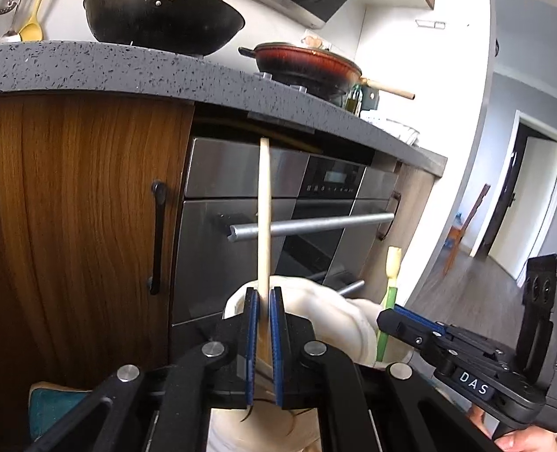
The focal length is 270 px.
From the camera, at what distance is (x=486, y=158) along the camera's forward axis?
2617mm

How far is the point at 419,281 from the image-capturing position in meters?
1.115

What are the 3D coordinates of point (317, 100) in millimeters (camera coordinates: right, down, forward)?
(56, -172, 345)

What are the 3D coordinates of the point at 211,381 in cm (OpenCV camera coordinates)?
(-1.9, 4.5, 6.7)

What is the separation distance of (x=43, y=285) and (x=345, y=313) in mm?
317

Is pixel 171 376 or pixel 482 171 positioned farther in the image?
pixel 482 171

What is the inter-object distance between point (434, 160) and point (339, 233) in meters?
0.691

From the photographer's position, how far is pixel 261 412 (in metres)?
0.108

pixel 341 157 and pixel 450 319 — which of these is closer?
pixel 341 157

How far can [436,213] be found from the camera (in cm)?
99.9

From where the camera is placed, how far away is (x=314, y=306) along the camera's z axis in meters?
0.130

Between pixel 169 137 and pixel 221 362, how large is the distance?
0.840 ft

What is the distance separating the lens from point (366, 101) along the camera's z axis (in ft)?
3.369

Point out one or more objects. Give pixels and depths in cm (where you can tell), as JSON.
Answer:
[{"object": "daylit hallway", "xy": [531, 206]}, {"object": "red pan", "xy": [310, 67], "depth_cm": 60.7}, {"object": "black wok", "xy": [164, 20], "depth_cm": 33.5}]

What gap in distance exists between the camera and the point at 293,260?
529mm

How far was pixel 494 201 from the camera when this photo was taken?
267.1 cm

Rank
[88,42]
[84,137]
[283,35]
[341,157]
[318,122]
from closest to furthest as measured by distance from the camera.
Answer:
[88,42] → [84,137] → [318,122] → [341,157] → [283,35]

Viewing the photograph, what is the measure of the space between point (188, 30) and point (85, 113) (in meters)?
0.318
